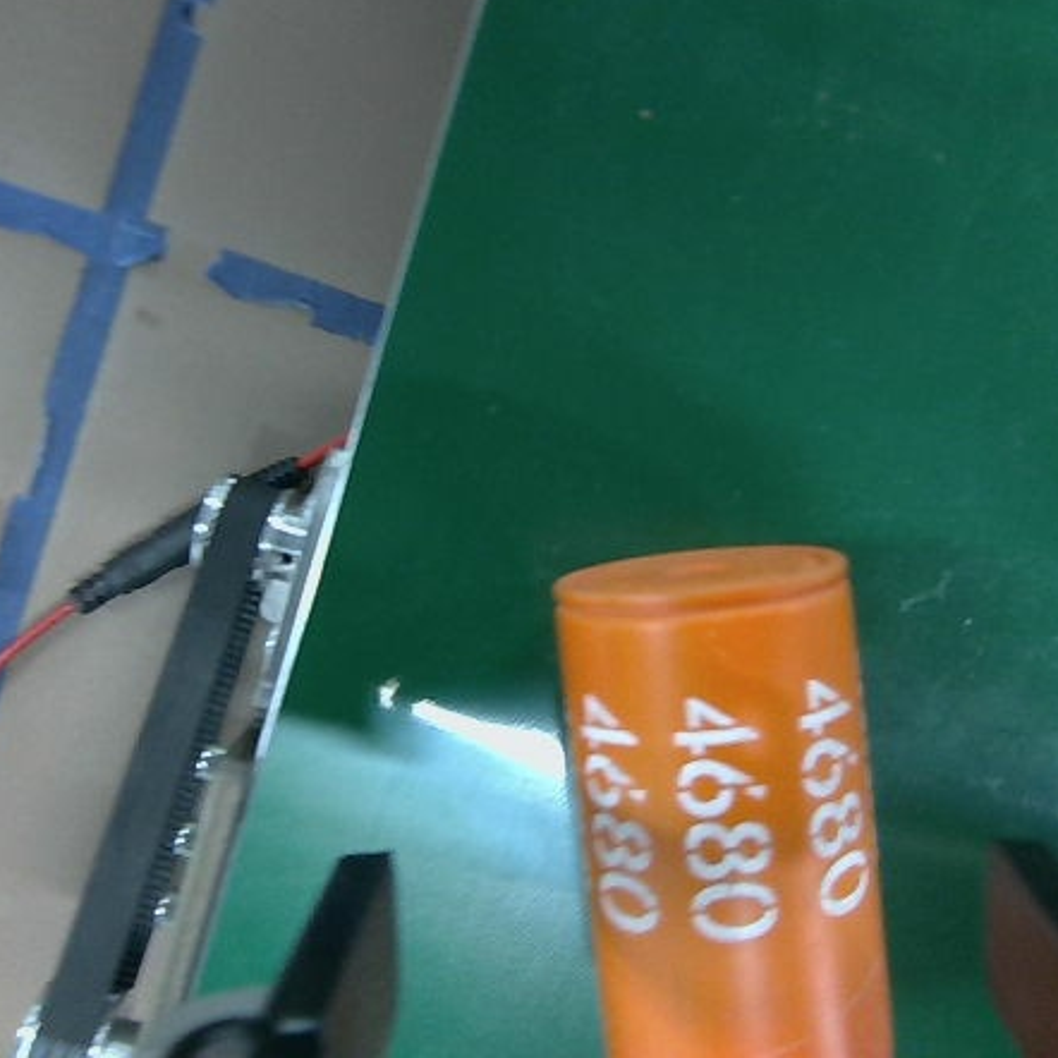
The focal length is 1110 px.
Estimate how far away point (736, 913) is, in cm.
15.3
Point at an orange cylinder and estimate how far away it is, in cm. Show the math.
Position in the image: (726, 819)
Opposite edges: (580, 825), (871, 795)
Apparent size = sqrt((871 - 580)^2 + (825 - 795)^2) = 293 px
Physical size ≈ 4.3 cm
Distance = focal length * physical size / apparent size = 1110 * 4.3 / 293 = 16.3 cm
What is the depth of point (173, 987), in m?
0.192
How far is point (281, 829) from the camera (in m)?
0.184
